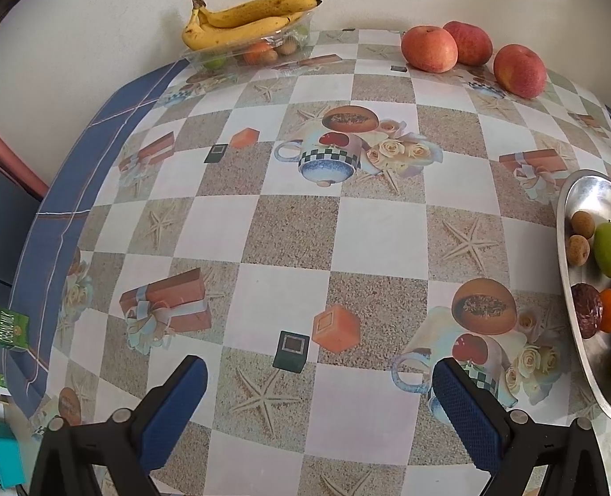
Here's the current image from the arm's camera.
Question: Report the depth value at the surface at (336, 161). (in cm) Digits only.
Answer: 22.2

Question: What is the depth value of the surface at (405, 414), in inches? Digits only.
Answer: 5.3

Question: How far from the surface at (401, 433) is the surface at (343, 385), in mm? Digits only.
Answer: 49

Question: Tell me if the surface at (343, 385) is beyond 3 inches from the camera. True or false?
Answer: true

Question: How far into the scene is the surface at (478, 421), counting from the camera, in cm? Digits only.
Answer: 5.9

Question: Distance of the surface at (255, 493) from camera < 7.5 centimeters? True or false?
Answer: false

